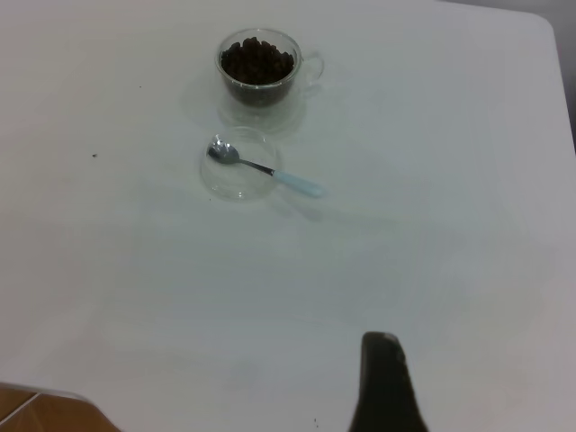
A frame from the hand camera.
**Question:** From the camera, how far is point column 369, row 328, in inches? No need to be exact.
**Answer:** Approximately 19 inches.

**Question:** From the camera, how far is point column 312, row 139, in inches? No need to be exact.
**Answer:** Approximately 23 inches.

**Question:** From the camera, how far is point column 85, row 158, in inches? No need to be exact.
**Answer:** Approximately 22 inches.

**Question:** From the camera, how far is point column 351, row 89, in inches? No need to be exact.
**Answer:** Approximately 24 inches.

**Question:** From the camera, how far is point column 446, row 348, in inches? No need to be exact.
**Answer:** Approximately 19 inches.

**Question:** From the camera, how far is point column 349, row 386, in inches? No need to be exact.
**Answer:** Approximately 18 inches.

